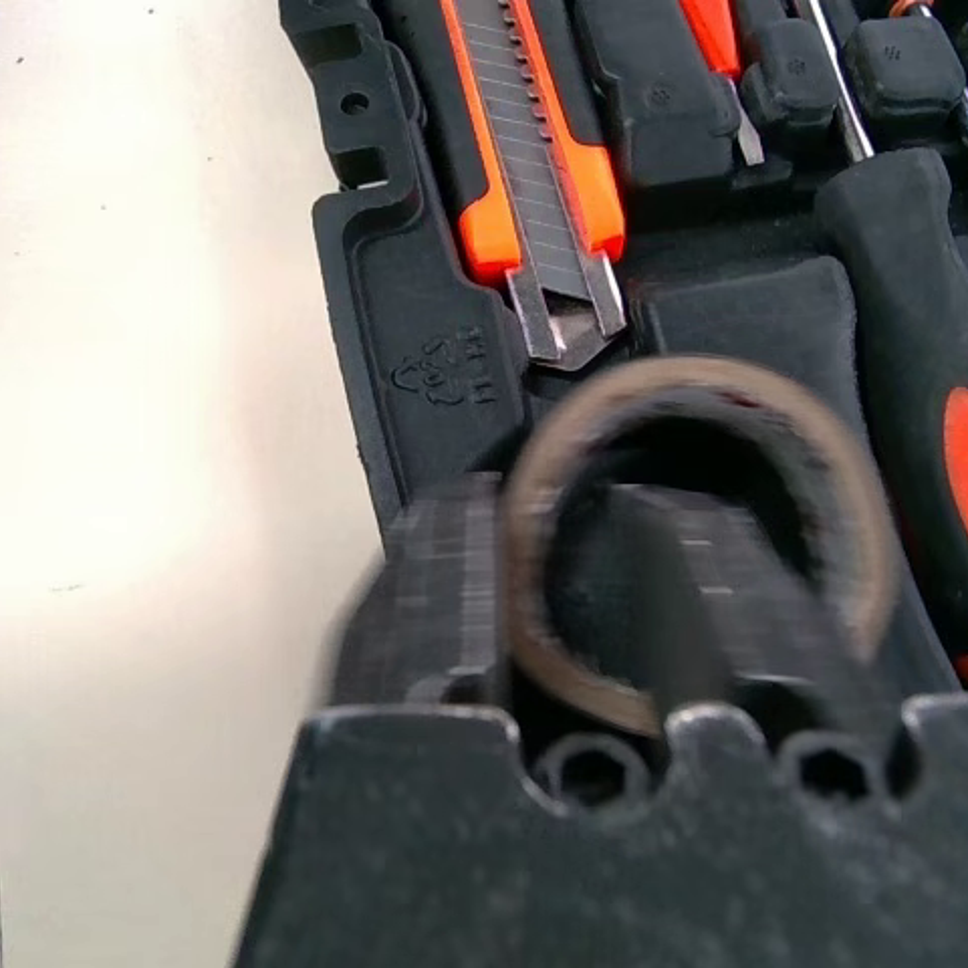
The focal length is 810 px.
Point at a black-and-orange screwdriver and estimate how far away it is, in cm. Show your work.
Position in the image: (521, 156)
Endpoints: (450, 195), (603, 144)
Apparent size = sqrt((603 - 450)^2 + (195 - 144)^2) = 161 px
True size: about 2.9 cm
Depth = focal length * true size / apparent size = 810 * 2.9 / 161 = 14.6 cm
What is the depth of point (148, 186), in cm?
16.5
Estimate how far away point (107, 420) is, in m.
0.149
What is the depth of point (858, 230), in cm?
13.4
